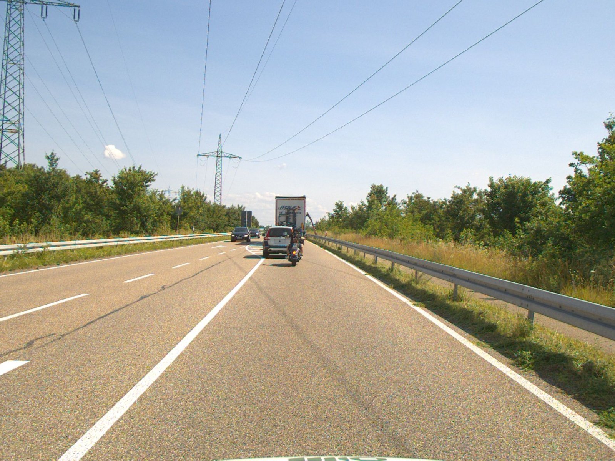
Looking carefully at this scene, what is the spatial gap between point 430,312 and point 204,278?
852cm

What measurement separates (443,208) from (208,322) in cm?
5591

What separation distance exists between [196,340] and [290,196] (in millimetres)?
45152

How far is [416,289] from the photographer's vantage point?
15.1 meters

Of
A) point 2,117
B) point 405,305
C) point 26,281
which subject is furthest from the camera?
point 2,117

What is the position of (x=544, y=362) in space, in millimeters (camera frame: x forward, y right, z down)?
(6892, 2622, 1399)

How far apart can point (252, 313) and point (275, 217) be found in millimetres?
41550

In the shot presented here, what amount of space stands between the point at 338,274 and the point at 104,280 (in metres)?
7.64

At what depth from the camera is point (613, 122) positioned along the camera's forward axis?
28021 millimetres

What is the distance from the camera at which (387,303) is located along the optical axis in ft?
42.2

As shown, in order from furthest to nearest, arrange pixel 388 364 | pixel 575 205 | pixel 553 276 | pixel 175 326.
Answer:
pixel 575 205 > pixel 553 276 > pixel 175 326 > pixel 388 364

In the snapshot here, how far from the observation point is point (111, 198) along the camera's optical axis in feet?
151

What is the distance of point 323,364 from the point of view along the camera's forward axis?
22.9 ft

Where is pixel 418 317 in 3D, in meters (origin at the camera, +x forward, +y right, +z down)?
(10.96, 1.95, 1.46)

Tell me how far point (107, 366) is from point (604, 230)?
13.8 meters

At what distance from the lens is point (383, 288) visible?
15.9m

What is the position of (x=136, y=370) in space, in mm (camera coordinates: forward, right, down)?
(6499, -1792, 1400)

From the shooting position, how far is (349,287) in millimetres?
16079

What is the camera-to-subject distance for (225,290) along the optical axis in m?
15.0

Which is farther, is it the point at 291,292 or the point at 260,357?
the point at 291,292

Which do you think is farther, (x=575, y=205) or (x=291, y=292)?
(x=575, y=205)

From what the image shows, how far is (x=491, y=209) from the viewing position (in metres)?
46.8
